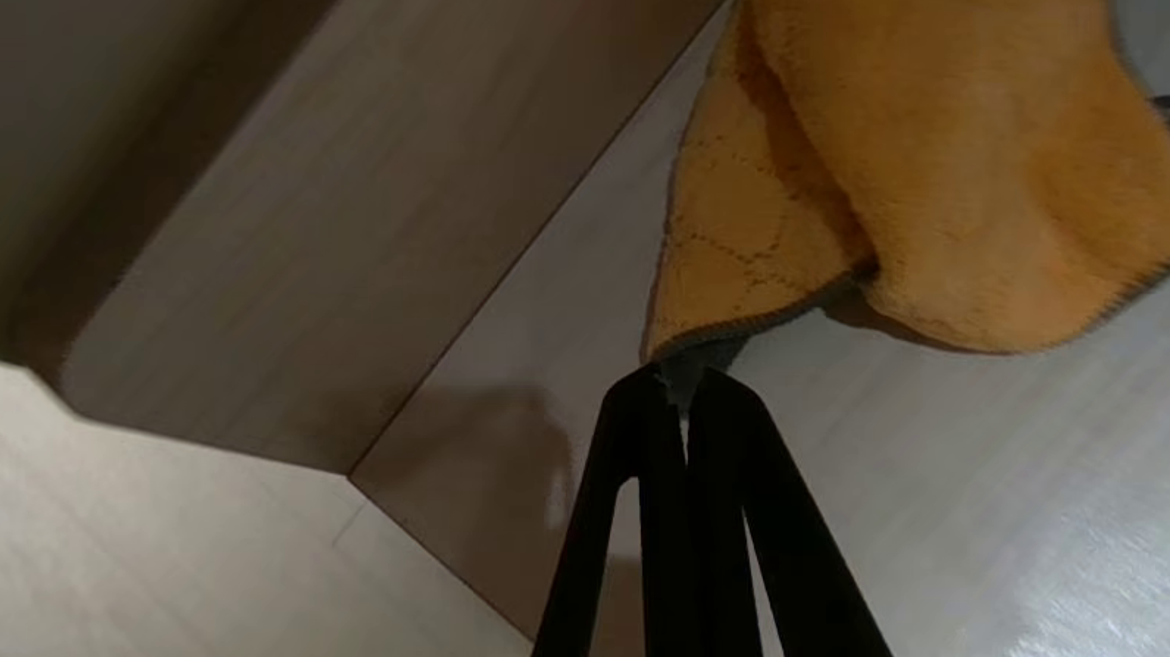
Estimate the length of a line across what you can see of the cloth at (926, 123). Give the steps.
Physical size ≈ 14.5 cm
Endpoints: (686, 128), (1163, 119)
Size in the image = √((1163 − 686)² + (128 − 119)²) = 477 px
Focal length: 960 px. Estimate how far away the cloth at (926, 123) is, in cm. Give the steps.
Depth = focal length × physical size / size in the image = 960 × 14.5 / 477 = 29.2 cm
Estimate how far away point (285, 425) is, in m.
0.293
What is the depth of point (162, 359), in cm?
23.1
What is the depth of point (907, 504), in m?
0.314
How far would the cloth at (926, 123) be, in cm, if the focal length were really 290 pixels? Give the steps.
Depth = focal length × physical size / size in the image = 290 × 14.5 / 477 = 8.8 cm
